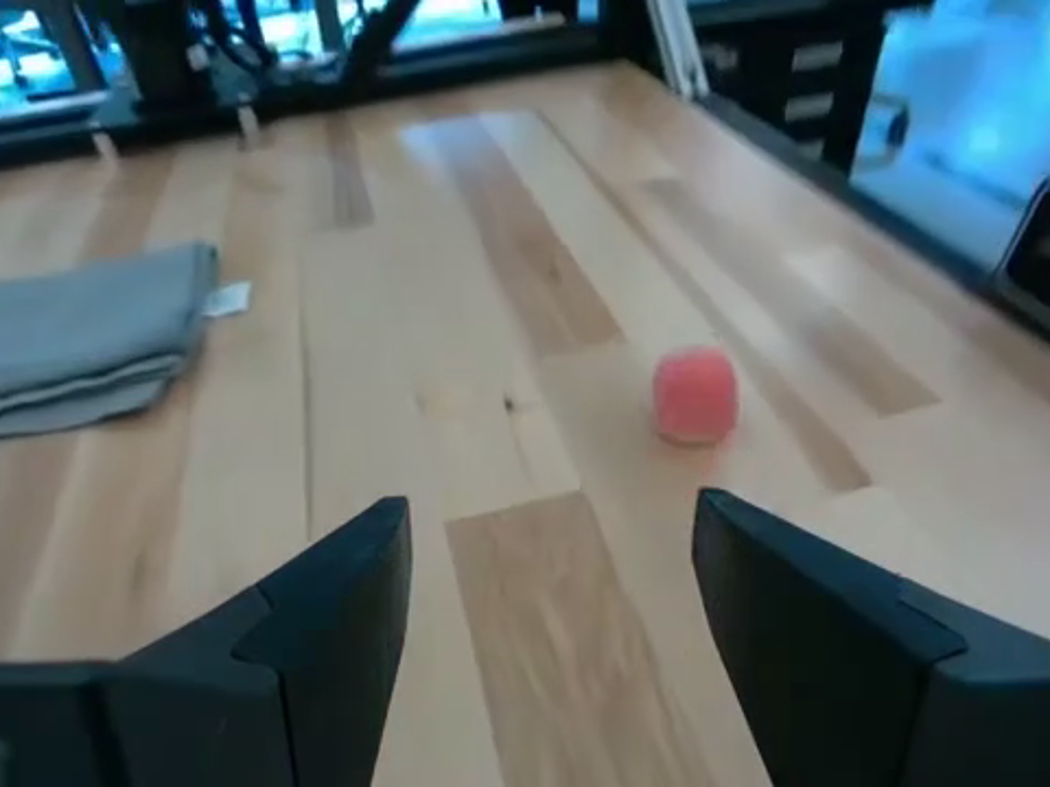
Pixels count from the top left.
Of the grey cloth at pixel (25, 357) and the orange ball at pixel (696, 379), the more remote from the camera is the grey cloth.
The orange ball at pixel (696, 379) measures 2.6 centimeters across.
